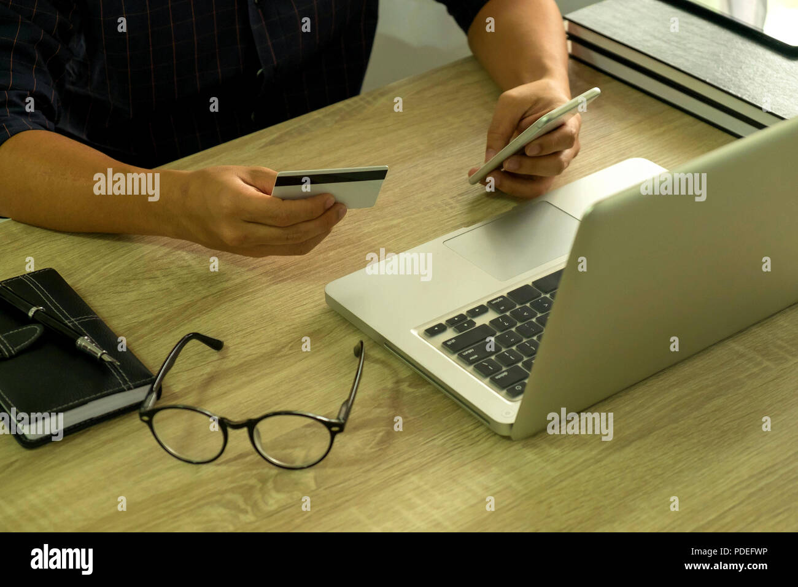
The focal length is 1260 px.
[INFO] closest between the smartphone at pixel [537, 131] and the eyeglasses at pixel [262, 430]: the eyeglasses
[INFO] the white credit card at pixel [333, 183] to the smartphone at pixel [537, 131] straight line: 17.9 cm
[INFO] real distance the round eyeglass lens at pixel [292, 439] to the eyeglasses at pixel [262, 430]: 2.3 cm
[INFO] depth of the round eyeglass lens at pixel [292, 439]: 86.4 cm
